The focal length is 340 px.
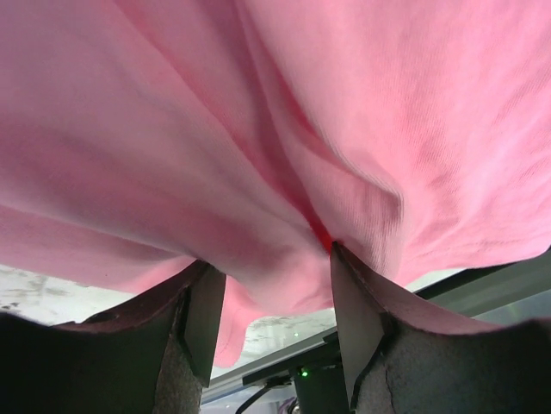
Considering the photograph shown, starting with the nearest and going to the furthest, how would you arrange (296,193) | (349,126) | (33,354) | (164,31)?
1. (33,354)
2. (164,31)
3. (349,126)
4. (296,193)

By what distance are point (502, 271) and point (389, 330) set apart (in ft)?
0.786

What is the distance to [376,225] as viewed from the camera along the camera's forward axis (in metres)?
0.134

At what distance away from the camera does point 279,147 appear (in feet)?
0.358

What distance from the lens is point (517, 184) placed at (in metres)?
0.143

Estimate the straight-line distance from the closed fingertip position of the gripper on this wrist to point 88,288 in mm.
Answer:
92

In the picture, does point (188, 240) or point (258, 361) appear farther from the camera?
point (258, 361)

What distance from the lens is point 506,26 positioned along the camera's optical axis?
8.9 cm

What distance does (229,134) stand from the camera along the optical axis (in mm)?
102

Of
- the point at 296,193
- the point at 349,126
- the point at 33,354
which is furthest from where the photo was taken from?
the point at 296,193

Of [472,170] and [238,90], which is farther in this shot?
[472,170]

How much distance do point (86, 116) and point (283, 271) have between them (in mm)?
103

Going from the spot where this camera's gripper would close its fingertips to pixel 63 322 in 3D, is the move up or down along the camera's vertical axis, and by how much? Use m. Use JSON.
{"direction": "down", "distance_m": 0.044}

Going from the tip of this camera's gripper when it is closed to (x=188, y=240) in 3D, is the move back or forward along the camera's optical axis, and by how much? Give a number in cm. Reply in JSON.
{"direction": "back", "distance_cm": 1.8}

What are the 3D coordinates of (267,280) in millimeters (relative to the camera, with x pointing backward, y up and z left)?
(-160, -34, 6)

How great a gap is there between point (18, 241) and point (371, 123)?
5.21 inches

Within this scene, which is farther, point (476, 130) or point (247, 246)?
point (247, 246)

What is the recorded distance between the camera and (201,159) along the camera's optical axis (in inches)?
4.19

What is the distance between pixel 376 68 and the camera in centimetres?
9.2

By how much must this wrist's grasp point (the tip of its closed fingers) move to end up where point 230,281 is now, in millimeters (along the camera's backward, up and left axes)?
(-17, -17, 23)

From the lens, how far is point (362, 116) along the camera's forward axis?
102 mm

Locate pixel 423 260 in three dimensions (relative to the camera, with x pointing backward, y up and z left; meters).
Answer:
(-0.177, -0.027, -0.075)

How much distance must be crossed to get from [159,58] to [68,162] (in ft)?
0.154

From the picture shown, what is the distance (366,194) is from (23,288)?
15.4cm

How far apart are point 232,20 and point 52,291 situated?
14.7 centimetres

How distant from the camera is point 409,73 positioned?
0.095 meters

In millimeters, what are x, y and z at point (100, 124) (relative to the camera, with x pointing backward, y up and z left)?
(-95, 24, 51)
